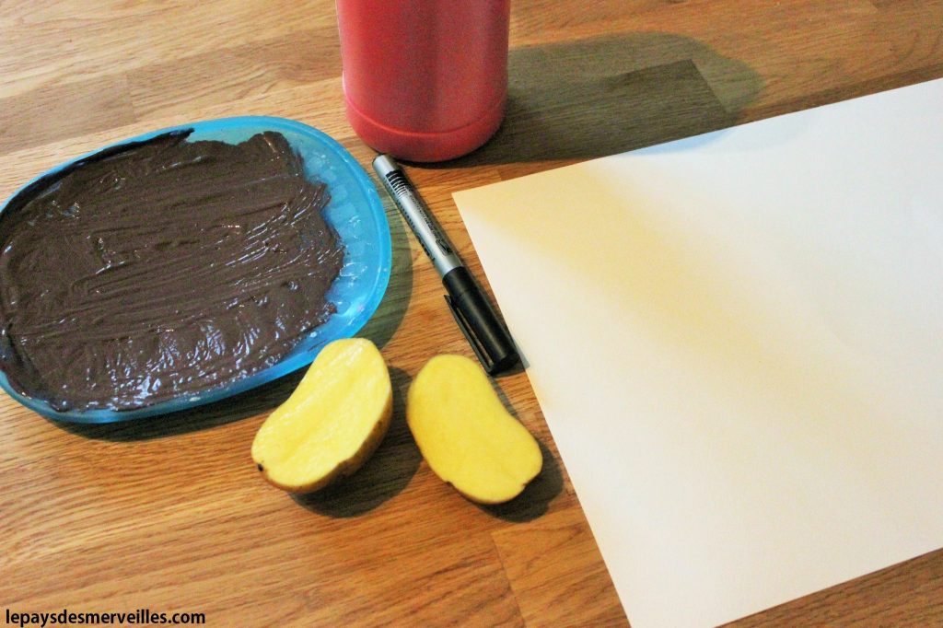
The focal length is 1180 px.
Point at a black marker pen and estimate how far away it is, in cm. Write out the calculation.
Pixel: (450, 273)
Endpoints: (381, 155), (507, 367)
Span in pixels = sqrt((507 - 381)**2 + (367 - 155)**2) = 247 px
Real span ~ 12.3 cm
Distance = focal length * real span / span in pixels = 1180 * 12.3 / 247 = 58.8 cm
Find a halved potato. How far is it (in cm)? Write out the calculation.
Pixel: (327, 420)
Endpoints: (276, 485), (378, 352)
Span in pixels = sqrt((378 - 276)**2 + (485 - 352)**2) = 168 px
Real span ~ 7.5 cm
Distance = focal length * real span / span in pixels = 1180 * 7.5 / 168 = 52.7 cm
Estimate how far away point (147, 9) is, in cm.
71.5
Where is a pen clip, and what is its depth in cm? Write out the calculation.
Pixel: (471, 336)
Endpoints: (445, 296), (492, 371)
Span in pixels = sqrt((492 - 445)**2 + (371 - 296)**2) = 89 px
Real span ~ 4.4 cm
Distance = focal length * real span / span in pixels = 1180 * 4.4 / 89 = 58.3 cm
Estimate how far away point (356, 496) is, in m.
0.538
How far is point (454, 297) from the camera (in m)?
0.585
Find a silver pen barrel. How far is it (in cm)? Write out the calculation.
Pixel: (417, 215)
Endpoints: (379, 156), (452, 269)
Span in pixels = sqrt((452 - 379)**2 + (269 - 156)**2) = 135 px
Real span ~ 7.0 cm
Distance = focal length * real span / span in pixels = 1180 * 7.0 / 135 = 61.2 cm
